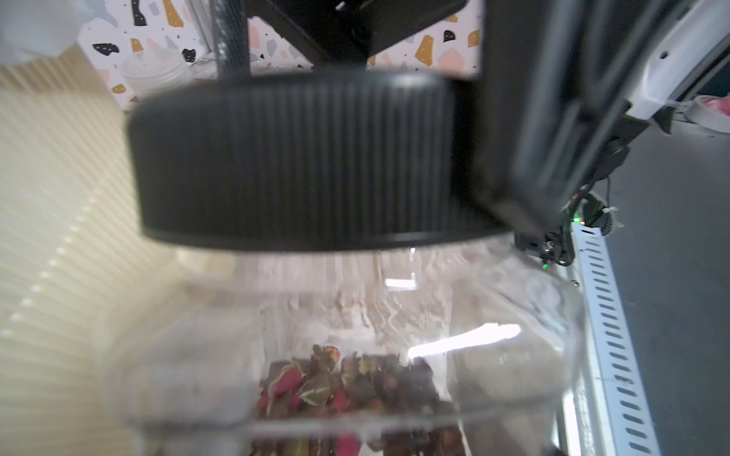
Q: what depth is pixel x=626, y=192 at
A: Roughly 16.3 inches
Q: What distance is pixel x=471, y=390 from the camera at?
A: Roughly 4.5 inches
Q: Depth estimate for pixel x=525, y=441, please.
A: Roughly 4.4 inches
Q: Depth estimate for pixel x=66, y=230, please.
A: Roughly 4.0 inches
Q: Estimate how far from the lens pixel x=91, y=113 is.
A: Roughly 4.9 inches
